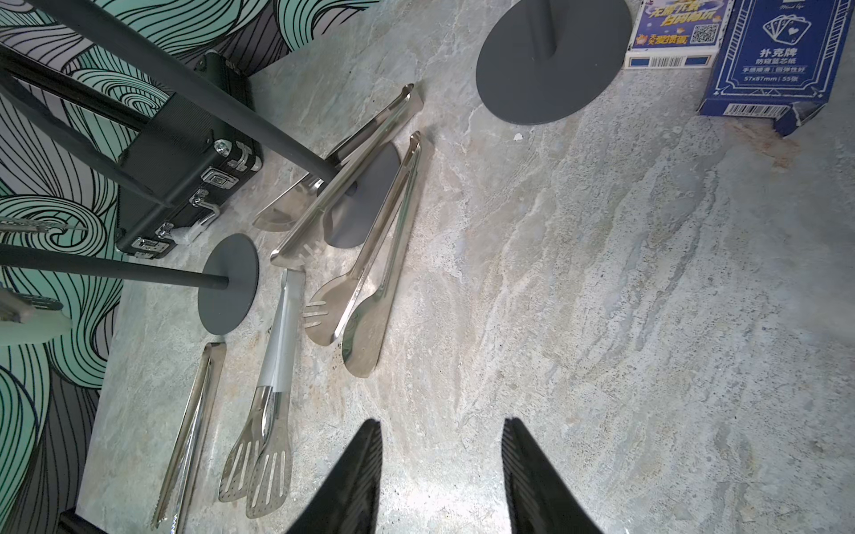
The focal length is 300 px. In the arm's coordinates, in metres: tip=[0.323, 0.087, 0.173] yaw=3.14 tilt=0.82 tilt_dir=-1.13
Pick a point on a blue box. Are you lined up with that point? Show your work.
Blue box: pixel (785, 38)
Going straight down, the gripper lands at: (524, 382)
Gap right in the picture: about 0.192 m
Gap up in the picture: about 0.218 m
Picture right, in the arm's axes = (cos(yaw), sin(yaw)) = (cos(3.14), sin(3.14)) = (-1.000, 0.002)
Picture up, in the arm's axes = (-sin(yaw), cos(yaw)) = (-0.002, -1.000)
Move = gap right * picture right + gap up * picture up = 0.192 * (-1.000, 0.002) + 0.218 * (-0.002, -1.000) = (-0.192, -0.218) m
Goal = tip + move = (0.323, 0.087) + (-0.192, -0.218) = (0.131, -0.131) m
Distance to move = sqrt((-0.192)^2 + (-0.218)^2) = 0.290 m
Lined up (within 0.02 m)? 0.290 >= 0.02, so no
